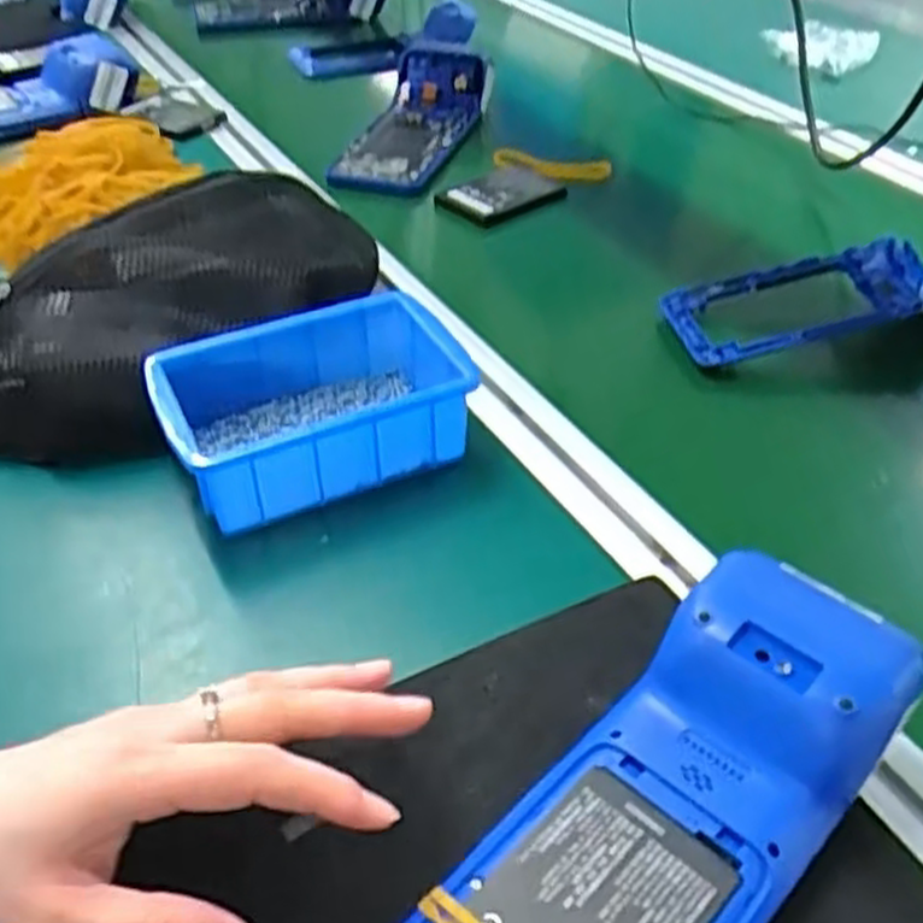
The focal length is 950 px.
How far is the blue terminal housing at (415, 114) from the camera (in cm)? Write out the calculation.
Edges: (466, 49), (373, 192)
Real size ≈ 15.6 cm
Apparent size = √((466 - 373)² + (192 - 49)²) = 171 px
Depth = focal length · real size / apparent size = 950 · 15.6 / 171 = 86.7 cm
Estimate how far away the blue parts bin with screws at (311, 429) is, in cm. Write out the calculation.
Edges: (174, 454), (470, 357)
Real size ≈ 16.1 cm
Apparent size = √((470 - 174)² + (454 - 357)²) = 311 px
Depth = focal length · real size / apparent size = 950 · 16.1 / 311 = 49.2 cm
